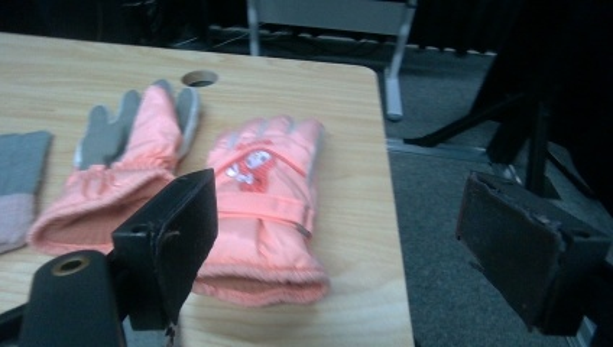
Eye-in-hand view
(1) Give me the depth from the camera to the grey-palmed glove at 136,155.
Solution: It's 26.2 cm away.
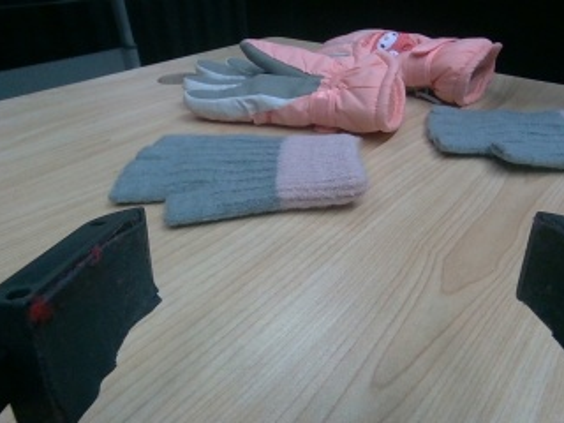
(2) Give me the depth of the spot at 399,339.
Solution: It's 15.0 cm away.
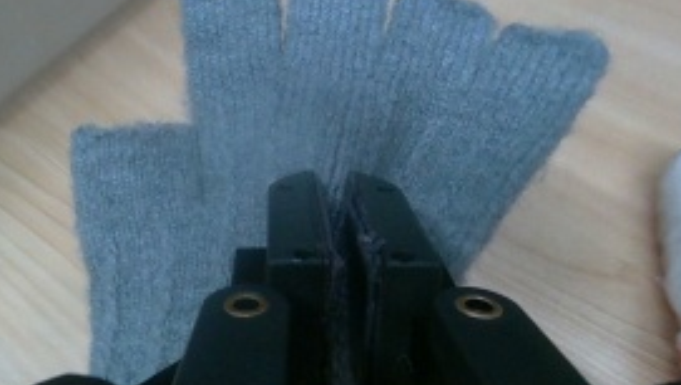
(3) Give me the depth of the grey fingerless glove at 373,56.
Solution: It's 12.5 cm away.
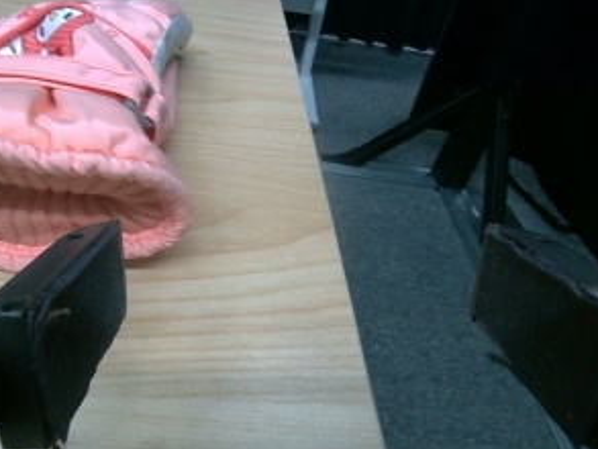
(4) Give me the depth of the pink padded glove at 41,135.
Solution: It's 11.5 cm away.
